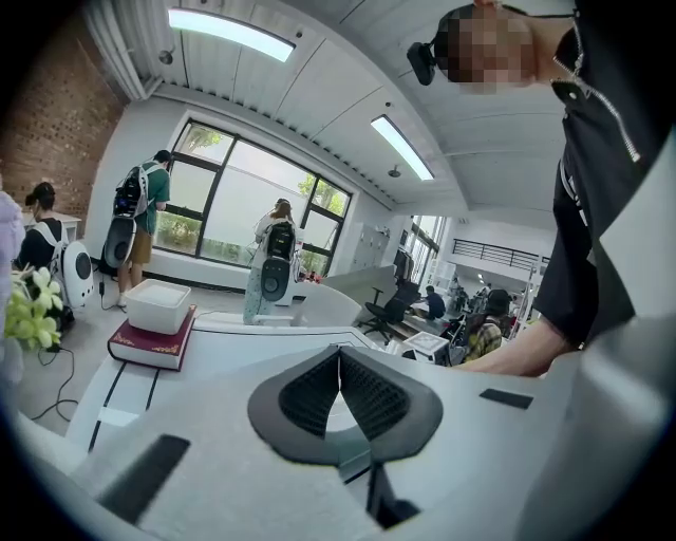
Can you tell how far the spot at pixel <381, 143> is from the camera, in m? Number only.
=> 2.010
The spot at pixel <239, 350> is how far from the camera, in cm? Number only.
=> 35.6
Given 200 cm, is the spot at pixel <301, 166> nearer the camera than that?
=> no
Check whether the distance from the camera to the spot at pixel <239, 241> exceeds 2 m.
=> yes
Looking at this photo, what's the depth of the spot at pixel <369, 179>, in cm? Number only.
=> 321.3
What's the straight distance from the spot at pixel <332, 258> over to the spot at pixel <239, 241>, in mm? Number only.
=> 2003
